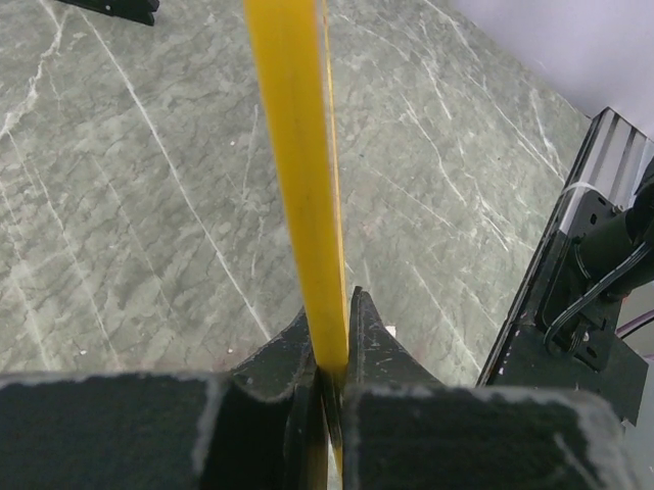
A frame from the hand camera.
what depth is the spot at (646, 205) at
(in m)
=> 0.299 meters
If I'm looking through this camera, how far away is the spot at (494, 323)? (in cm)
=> 33.7 centimeters
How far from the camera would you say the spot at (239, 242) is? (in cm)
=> 30.2 centimeters
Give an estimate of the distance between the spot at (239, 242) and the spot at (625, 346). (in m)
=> 0.339 meters
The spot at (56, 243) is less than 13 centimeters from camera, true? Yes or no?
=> no
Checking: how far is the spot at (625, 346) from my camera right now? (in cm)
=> 36.4 centimeters
